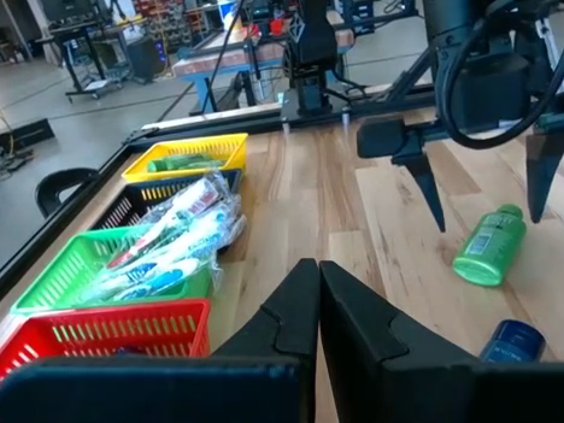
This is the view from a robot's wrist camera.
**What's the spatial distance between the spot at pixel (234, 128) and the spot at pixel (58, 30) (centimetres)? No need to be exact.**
Approximately 488 centimetres.

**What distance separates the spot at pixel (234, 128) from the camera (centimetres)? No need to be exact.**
Estimated at 76 centimetres.

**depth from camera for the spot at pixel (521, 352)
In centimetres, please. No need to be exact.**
Approximately 24 centimetres.

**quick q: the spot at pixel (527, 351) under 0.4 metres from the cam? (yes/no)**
yes

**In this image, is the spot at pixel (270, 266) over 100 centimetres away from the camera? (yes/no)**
no

